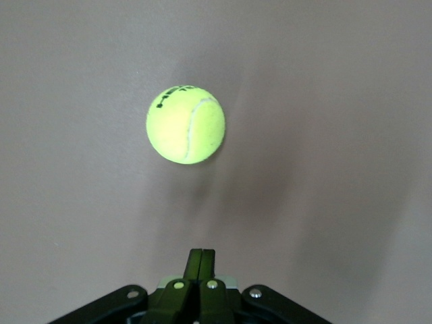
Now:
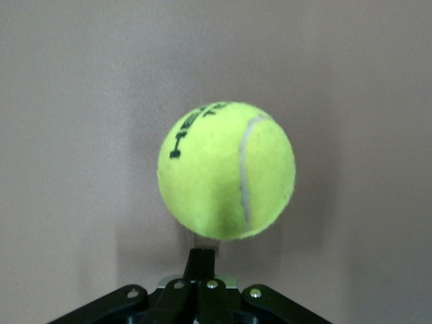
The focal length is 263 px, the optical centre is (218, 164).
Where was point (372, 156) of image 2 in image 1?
[280, 144]
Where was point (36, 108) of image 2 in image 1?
[80, 59]
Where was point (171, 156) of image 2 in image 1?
[157, 106]
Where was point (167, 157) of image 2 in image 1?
[155, 106]
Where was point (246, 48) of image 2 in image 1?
[219, 58]
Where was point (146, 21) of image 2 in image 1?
[162, 24]
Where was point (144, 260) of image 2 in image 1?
[124, 171]
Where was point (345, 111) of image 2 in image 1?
[269, 112]
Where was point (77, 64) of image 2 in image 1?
[113, 39]
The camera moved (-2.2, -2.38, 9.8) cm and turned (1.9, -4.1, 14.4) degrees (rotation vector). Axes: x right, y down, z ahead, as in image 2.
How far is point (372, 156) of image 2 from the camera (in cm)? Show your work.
Same point in image 1: (280, 144)
Lens distortion: small
Corrected for the turn = (280, 144) rotated by (-1.9, 4.1, -14.4) degrees = (294, 135)
Shift in x = 294 - 372 = -78 px
Pixels from centre = 294 - 218 = 76 px
Depth = (focal length · move right - pixels from centre · move ahead) / shift = (263 · (-2.2) - 76 · 9.8) / (-78) = (-578.6 - 744.8) / (-78) = -1323.4 / (-78) = 17.0 cm
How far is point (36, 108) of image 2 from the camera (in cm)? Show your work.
Same point in image 1: (80, 59)
Lens distortion: small
Corrected for the turn = (80, 59) rotated by (-1.9, 4.1, -14.4) degrees = (85, 106)
Shift in x = 85 - 36 = 49 px
Pixels from centre = 85 - 218 = -133 px
Depth = (focal length · move right - pixels from centre · move ahead) / shift = (263 · (-2.2) - (-133) · 9.8) / 49 = (-578.6 - (-1303.4)) / 49 = 724.8 / 49 = 14.8 cm
